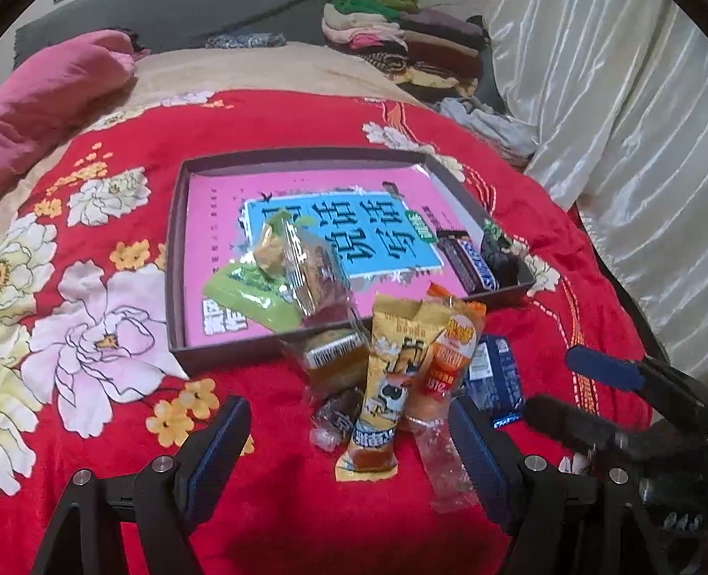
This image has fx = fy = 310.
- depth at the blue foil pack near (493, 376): 20.1 centimetres
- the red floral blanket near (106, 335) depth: 17.6 centimetres
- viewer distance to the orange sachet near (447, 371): 18.7 centimetres
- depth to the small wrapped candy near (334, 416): 16.5 centimetres
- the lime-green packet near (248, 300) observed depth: 21.2 centimetres
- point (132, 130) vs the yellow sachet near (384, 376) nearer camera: the yellow sachet near (384, 376)
